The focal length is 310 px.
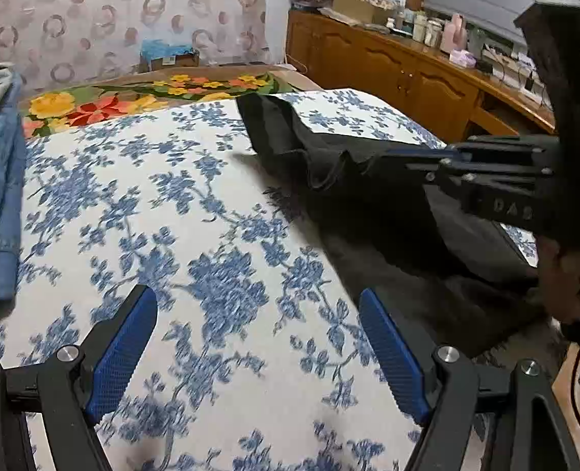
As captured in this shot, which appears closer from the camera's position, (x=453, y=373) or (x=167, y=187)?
(x=453, y=373)

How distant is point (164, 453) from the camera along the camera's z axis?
0.389 ft

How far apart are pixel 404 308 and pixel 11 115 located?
14.34 inches

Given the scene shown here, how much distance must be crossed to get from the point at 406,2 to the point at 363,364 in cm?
206.9

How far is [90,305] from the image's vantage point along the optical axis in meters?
0.165

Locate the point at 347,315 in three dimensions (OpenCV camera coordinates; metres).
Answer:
(0.037, 0.051, 0.194)

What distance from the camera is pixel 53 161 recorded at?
251mm

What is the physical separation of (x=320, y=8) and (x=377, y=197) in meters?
1.985

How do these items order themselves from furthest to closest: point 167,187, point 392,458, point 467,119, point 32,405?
point 467,119
point 167,187
point 392,458
point 32,405

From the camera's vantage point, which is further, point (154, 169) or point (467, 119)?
point (467, 119)

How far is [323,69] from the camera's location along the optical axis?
1.805 m

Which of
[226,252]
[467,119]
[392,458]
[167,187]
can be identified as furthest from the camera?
[467,119]

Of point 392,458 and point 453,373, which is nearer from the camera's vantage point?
point 453,373

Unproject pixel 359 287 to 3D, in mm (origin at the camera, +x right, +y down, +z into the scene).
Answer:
(47, 35, 208)

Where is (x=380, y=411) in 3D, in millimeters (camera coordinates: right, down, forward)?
(52, 99, 153)

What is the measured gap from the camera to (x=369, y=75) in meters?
1.520

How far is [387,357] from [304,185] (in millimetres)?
181

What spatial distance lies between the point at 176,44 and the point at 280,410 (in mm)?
2093

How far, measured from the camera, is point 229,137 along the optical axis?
1.046 ft

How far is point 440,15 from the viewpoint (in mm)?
1372

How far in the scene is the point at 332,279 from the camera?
0.213 m

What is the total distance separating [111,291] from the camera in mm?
175

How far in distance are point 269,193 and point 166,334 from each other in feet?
0.477
